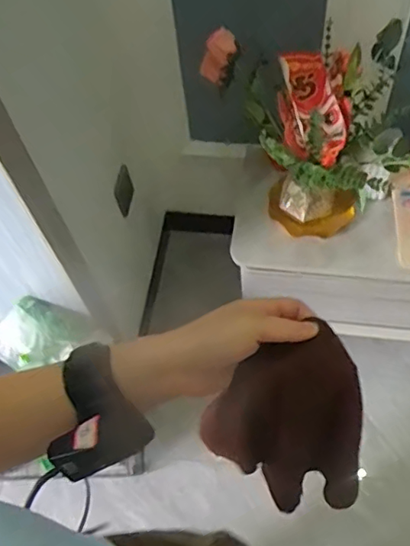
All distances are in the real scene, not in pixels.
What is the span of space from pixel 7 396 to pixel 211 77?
2.610 feet

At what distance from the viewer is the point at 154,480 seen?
4.157ft

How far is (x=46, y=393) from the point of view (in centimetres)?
38.6

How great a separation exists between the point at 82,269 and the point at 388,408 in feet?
2.79

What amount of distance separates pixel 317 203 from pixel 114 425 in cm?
83.2

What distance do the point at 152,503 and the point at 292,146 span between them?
33.35 inches

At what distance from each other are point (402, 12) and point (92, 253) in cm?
78.8

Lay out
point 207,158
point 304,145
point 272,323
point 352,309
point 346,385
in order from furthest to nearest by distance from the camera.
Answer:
1. point 207,158
2. point 352,309
3. point 304,145
4. point 346,385
5. point 272,323

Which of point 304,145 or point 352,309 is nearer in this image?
point 304,145

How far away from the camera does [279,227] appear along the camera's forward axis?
116.1 centimetres

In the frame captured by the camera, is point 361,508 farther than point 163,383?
Yes

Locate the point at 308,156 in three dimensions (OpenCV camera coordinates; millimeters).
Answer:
(190, -208, 995)

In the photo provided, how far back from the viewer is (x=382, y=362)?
1.41 m

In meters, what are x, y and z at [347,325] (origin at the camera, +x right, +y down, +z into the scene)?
(0.349, 0.128, 1.288)

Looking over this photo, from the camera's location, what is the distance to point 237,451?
1.750 ft

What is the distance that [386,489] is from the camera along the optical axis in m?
1.27

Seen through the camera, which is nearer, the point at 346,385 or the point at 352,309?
the point at 346,385

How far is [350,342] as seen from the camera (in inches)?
55.21

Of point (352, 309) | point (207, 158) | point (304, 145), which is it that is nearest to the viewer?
point (304, 145)

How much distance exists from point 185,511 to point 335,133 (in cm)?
89.1

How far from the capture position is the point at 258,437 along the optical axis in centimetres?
53.0

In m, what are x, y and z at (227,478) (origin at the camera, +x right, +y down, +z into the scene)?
(0.055, 0.512, 1.299)

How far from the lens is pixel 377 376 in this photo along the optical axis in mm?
1399
